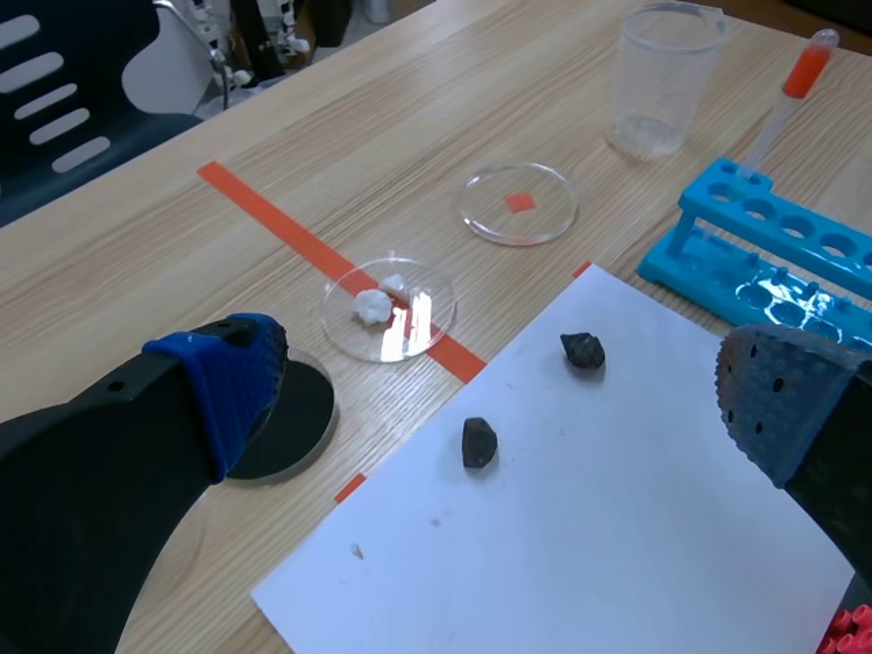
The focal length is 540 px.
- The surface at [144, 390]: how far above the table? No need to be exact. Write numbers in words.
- twenty-two centimetres
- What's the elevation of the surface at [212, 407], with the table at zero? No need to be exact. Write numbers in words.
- twenty-one centimetres
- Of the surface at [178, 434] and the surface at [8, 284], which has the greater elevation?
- the surface at [178, 434]
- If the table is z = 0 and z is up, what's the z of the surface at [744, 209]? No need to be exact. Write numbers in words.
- seven centimetres
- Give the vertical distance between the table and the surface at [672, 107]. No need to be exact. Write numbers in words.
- five centimetres
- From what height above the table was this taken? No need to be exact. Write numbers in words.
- twenty-nine centimetres
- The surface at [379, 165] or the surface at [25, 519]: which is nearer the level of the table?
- the surface at [379, 165]
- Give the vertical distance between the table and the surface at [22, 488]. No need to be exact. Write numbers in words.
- twenty-three centimetres
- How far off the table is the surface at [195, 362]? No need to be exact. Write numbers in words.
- twenty-two centimetres
